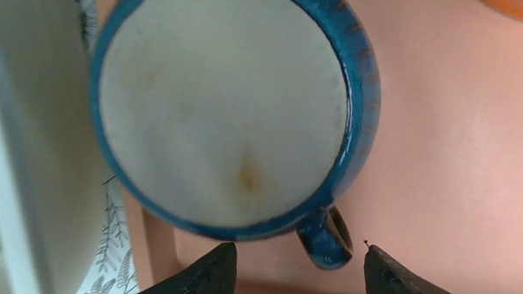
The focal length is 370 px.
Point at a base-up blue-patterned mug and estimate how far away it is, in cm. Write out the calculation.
Location: (236, 101)
Endpoints: (90, 83), (372, 138)
Span in the image = √((372 − 90)² + (138 − 83)²) = 287 px
Physical span ≈ 7.4 cm
Distance = focal length × physical span ÷ span in the image = 370 × 7.4 ÷ 287 = 9.5 cm
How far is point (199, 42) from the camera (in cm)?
8.8
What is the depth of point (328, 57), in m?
0.09
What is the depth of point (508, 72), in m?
0.14
